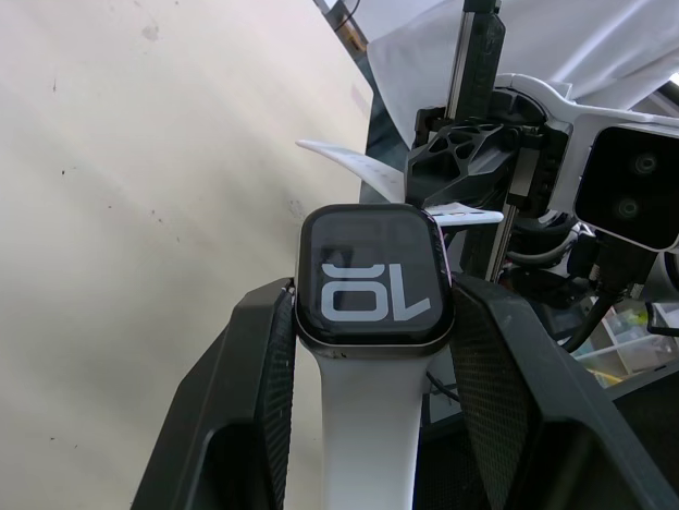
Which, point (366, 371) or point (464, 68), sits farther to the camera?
point (464, 68)

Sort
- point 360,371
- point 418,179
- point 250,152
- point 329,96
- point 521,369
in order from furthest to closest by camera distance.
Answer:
1. point 329,96
2. point 250,152
3. point 418,179
4. point 360,371
5. point 521,369

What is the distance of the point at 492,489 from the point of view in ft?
0.23

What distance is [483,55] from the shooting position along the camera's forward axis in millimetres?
149

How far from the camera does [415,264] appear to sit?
9.6 cm

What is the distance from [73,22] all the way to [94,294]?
0.470ft

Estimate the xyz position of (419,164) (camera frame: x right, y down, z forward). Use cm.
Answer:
(2.3, -2.7, 12.5)

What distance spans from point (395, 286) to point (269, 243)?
6.75 inches

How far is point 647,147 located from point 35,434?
0.21 metres

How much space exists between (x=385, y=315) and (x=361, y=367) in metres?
0.01

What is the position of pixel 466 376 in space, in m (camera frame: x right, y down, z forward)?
(0.025, 0.024, 0.085)

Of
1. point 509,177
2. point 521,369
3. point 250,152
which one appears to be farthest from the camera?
point 250,152

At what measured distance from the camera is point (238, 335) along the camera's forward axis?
72 millimetres

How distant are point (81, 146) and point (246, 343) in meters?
0.15

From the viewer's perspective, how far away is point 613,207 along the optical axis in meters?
0.16

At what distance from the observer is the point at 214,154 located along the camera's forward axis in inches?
9.83

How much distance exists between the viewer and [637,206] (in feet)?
0.49

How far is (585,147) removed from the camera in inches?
6.26

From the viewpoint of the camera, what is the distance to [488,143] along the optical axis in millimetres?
141

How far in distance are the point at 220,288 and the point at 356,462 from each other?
0.426ft

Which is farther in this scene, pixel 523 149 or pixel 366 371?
pixel 523 149

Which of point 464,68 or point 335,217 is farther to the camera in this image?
point 464,68

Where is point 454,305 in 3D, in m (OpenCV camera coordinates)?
(0.024, 0.011, 0.091)
